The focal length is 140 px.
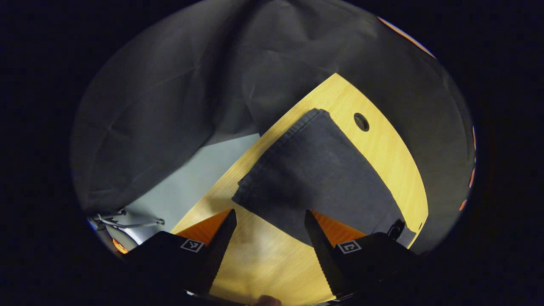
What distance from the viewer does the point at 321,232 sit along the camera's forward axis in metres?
0.097

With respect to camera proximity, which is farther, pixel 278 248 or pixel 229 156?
pixel 229 156

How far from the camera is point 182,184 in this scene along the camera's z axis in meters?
0.915

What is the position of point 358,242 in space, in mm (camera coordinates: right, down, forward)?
(60, 68, 62)

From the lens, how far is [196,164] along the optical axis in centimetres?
96.7

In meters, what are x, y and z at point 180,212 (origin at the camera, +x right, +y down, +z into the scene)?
(-0.760, 0.530, 0.856)

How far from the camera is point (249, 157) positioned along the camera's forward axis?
0.227m

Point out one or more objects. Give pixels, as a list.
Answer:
- wooden table (263, 259)

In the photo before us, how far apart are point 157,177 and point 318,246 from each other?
1.105 m

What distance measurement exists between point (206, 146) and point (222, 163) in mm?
210

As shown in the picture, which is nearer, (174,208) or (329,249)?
(329,249)

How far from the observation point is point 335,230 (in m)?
0.095

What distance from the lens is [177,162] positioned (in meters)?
0.795

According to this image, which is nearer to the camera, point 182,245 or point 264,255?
point 182,245

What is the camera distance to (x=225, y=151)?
3.436 feet

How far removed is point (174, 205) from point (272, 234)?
1.090m

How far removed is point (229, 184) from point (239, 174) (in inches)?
0.95

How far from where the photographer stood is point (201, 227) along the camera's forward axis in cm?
9.6
